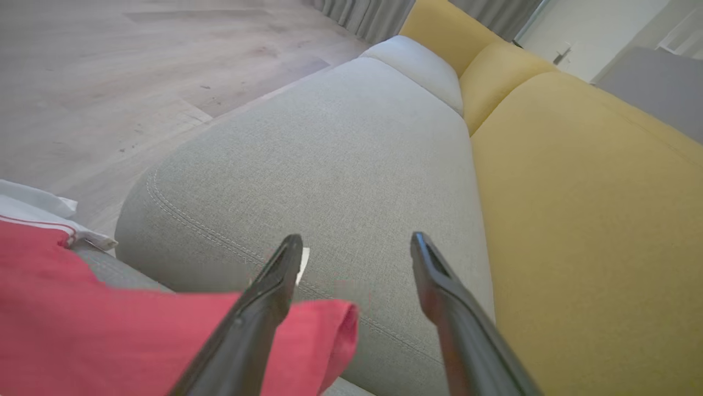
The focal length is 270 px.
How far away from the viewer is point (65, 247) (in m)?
0.233

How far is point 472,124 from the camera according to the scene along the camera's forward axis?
48.09 inches

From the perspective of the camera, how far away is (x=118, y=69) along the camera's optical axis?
90.2 centimetres

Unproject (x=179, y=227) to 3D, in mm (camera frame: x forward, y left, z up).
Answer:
(311, 200, -9)

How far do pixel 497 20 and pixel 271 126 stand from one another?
307.1 centimetres

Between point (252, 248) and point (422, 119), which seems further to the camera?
point (422, 119)

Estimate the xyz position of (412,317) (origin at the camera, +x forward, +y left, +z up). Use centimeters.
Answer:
(34.7, -7.7, -12.4)

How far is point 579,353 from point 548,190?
339 mm

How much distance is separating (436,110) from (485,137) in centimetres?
22.4

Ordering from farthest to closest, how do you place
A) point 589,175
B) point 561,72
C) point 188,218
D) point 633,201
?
point 561,72, point 589,175, point 633,201, point 188,218

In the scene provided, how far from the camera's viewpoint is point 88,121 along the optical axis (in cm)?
71.7

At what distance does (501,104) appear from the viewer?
3.535 ft

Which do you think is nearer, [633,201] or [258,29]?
[633,201]

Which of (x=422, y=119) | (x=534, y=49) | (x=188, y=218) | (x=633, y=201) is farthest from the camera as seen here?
(x=534, y=49)

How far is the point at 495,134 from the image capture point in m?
0.957

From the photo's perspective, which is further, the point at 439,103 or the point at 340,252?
the point at 439,103

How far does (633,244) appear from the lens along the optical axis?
1.131 feet

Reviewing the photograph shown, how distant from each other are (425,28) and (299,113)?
6.740 ft

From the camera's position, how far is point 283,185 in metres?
0.376

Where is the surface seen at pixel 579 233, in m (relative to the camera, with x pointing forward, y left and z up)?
(0.430, -0.368, -0.022)

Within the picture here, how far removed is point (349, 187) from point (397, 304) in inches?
7.46

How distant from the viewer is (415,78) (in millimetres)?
1168

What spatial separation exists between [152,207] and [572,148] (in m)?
0.758
